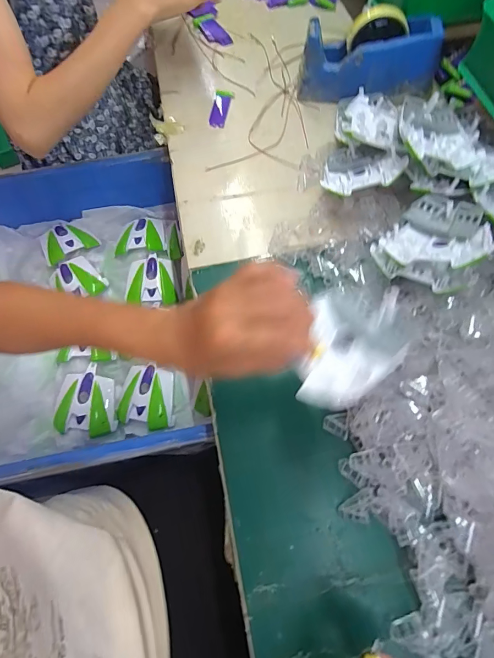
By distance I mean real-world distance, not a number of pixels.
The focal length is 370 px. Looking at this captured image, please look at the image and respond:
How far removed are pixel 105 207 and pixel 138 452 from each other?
0.47m

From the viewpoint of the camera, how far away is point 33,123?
0.46 metres

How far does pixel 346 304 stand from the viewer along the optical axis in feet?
1.07

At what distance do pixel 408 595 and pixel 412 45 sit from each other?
2.122 ft

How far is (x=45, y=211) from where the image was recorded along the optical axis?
0.68 metres

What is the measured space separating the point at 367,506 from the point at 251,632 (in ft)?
0.46

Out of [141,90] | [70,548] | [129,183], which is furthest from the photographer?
[141,90]

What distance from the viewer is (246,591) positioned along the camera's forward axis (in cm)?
35.0

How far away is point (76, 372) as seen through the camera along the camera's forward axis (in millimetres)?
589

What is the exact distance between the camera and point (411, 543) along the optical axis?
34.4 centimetres

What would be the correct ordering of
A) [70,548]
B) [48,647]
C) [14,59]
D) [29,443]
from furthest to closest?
[29,443] → [14,59] → [70,548] → [48,647]

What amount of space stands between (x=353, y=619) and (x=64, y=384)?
0.47 meters

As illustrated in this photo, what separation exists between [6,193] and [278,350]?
613 mm

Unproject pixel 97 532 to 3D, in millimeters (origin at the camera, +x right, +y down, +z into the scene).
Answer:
(-154, 204, 406)

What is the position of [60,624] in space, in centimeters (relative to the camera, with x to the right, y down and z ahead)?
(-15.8, 24.5, 34.2)

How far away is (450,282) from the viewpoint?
378mm

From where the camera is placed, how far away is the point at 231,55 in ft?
2.00

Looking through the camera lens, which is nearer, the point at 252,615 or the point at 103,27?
the point at 252,615

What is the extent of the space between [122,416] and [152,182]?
405 mm

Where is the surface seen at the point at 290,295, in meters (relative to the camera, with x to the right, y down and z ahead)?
(0.032, -0.027, 0.275)

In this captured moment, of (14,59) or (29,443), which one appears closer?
(14,59)

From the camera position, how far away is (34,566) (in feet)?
1.08

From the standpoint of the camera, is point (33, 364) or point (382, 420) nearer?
point (382, 420)
